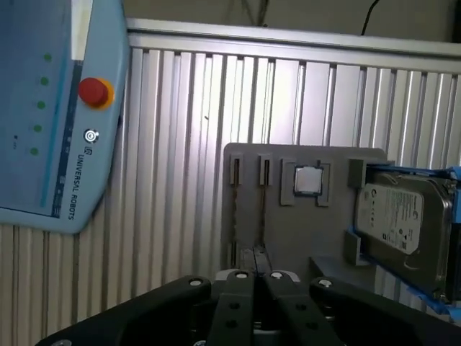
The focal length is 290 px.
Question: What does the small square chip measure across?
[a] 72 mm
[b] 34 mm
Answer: b

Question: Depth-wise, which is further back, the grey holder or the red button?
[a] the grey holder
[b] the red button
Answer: a

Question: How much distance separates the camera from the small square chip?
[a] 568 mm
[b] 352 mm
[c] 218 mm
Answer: b

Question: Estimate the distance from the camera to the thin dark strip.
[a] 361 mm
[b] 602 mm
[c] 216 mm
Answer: a

